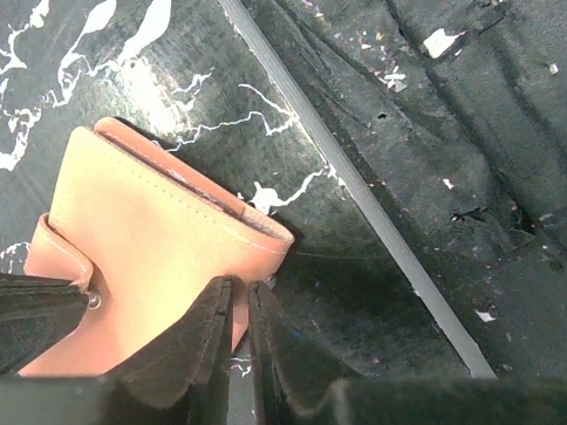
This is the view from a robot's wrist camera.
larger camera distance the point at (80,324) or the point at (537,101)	point at (80,324)
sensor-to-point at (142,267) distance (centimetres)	15.9
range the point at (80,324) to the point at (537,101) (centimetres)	15.4
